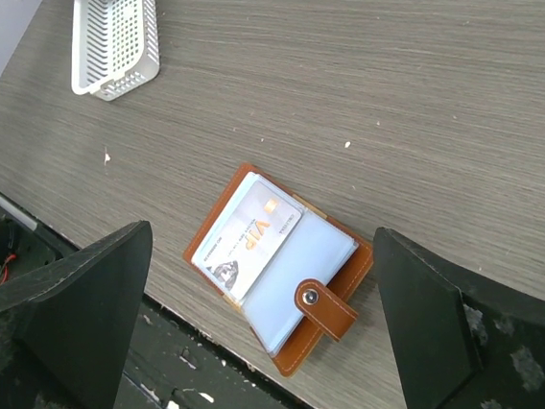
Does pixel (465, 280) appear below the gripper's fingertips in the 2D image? Yes.
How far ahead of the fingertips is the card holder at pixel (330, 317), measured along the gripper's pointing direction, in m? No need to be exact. That'd be 0.02 m.
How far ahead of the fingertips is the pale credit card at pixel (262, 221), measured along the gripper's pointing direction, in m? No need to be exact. That'd be 0.11 m.
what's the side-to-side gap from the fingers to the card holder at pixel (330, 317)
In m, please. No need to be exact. Something like 0.04 m right.
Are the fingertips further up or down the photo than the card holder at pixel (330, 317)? In the photo, the fingertips appear further up.
